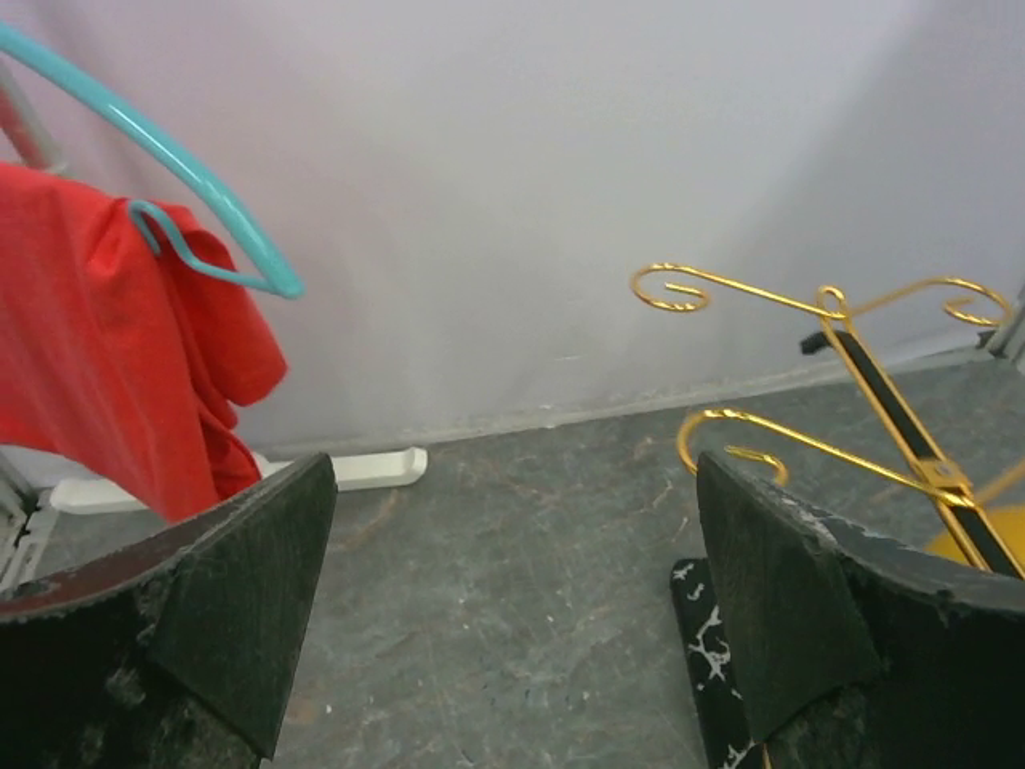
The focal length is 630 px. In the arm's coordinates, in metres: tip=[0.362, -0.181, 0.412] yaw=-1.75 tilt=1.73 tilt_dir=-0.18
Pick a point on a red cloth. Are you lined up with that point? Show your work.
Red cloth: pixel (130, 351)
Spot straight below the gripper: below the picture
Offset right in the picture ≈ -0.178 m
Offset up in the picture ≈ 0.127 m
Picture right, in the arm's axes = (cos(yaw), sin(yaw)) = (cos(-1.75), sin(-1.75)) = (-0.178, -0.984)
Picture up, in the arm's axes = (-sin(yaw), cos(yaw)) = (0.984, -0.178)
Move = offset right × picture right + offset up × picture up = -0.178 × (-0.178, -0.984) + 0.127 × (0.984, -0.178) = (0.157, 0.153) m
Goal = tip + move = (0.362, -0.181) + (0.157, 0.153) = (0.519, -0.028) m
Distance to move = √(0.157² + 0.153²) = 0.219 m
Lined up (within 0.02 m)? 0.219 ≥ 0.02, so no
